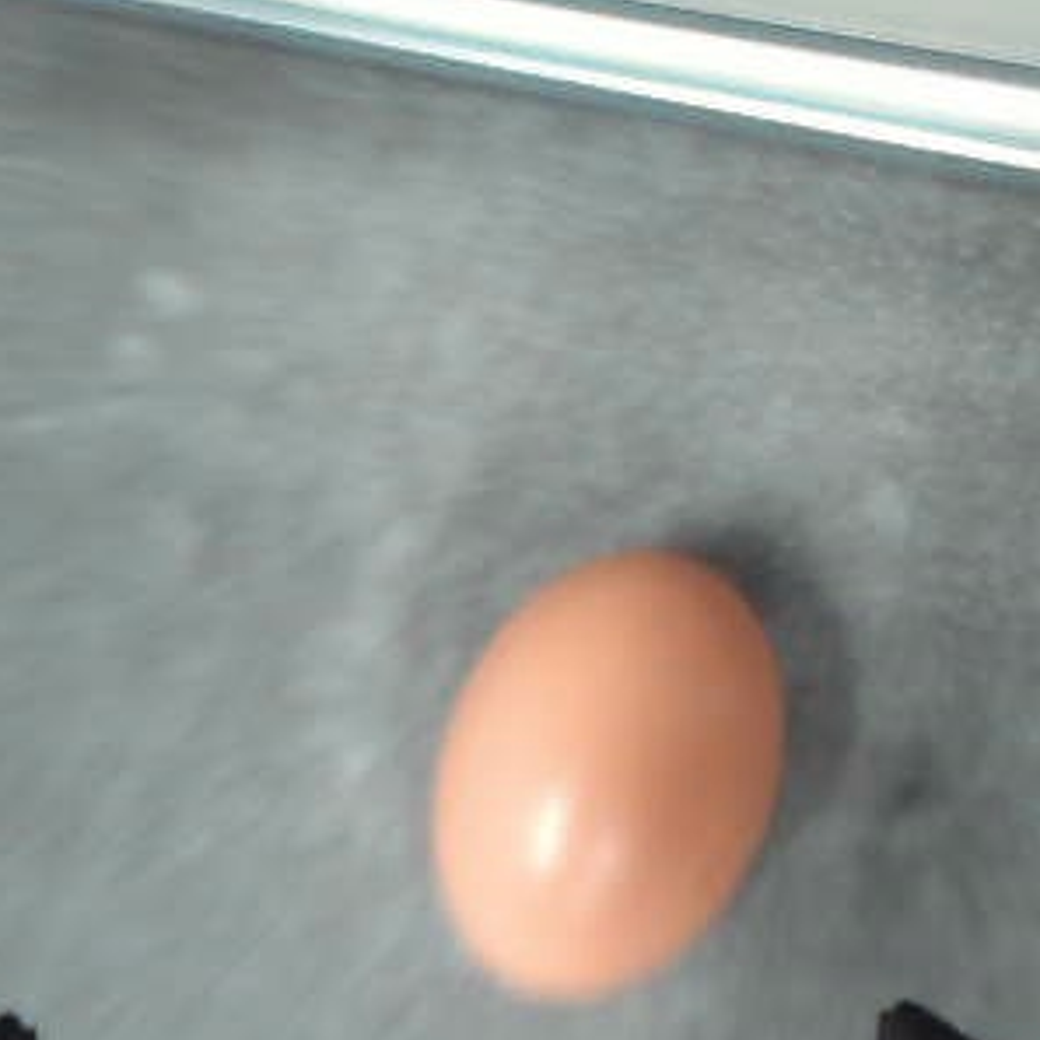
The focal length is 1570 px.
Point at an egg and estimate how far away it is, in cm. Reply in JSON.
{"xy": [611, 772], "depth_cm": 19.2}
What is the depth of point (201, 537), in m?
0.257
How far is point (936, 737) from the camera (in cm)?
22.0
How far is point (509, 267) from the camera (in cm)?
25.3
